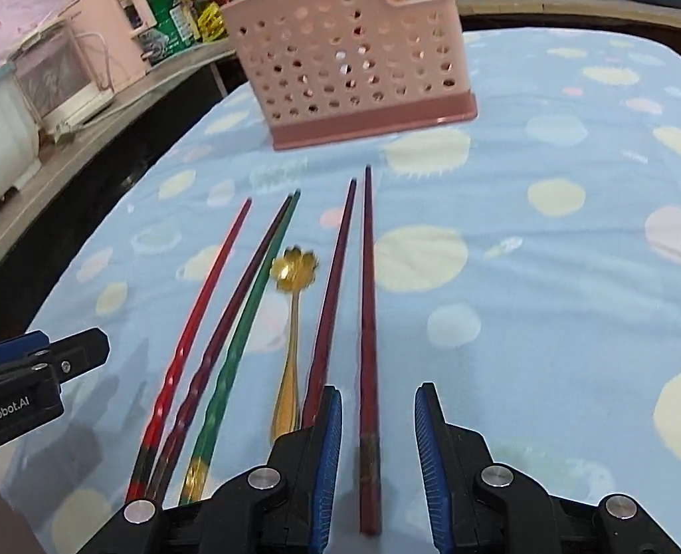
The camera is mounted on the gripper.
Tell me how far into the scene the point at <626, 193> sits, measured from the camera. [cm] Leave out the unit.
19.5
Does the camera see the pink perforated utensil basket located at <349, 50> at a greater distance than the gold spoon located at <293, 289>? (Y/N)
Y
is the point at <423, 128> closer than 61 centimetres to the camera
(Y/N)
Y
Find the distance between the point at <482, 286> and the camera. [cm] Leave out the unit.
18.8
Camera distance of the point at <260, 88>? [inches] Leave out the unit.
12.7
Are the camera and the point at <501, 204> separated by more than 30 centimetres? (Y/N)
N
